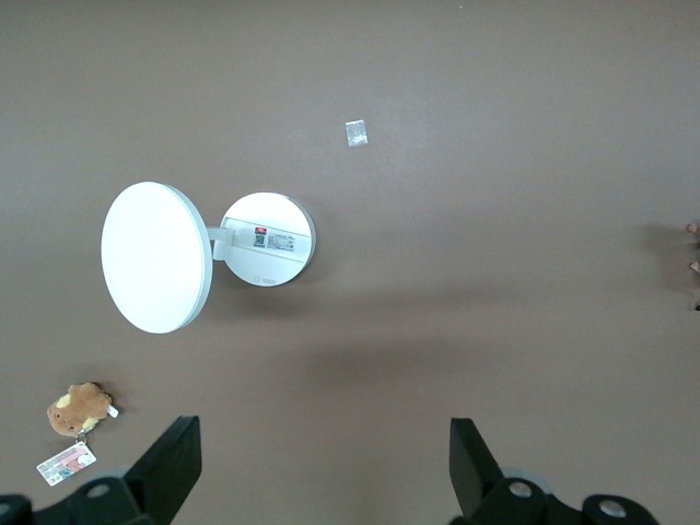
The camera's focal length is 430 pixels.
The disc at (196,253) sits nineteen centimetres from the gripper's fingertips.
